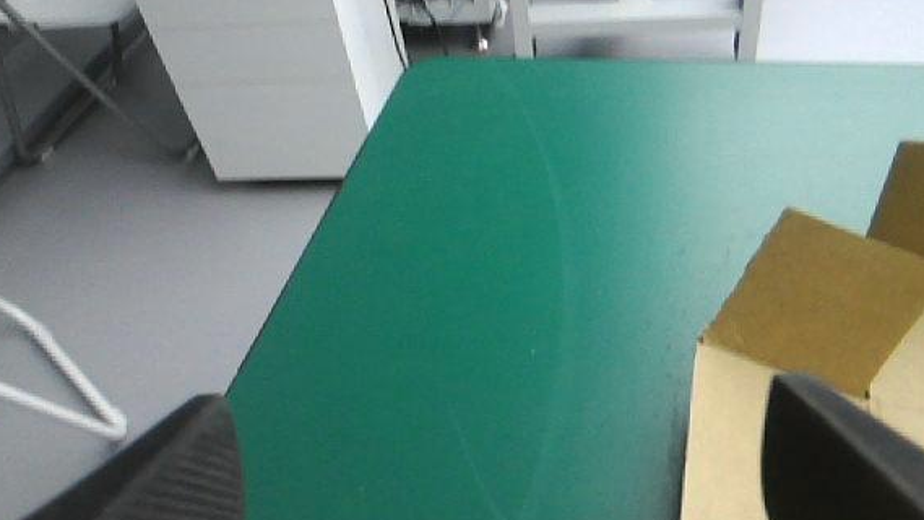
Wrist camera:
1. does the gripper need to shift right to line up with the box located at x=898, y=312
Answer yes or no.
yes
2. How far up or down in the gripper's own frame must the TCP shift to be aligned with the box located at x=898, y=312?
10.7 cm down
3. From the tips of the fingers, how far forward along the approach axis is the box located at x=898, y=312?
25.5 cm
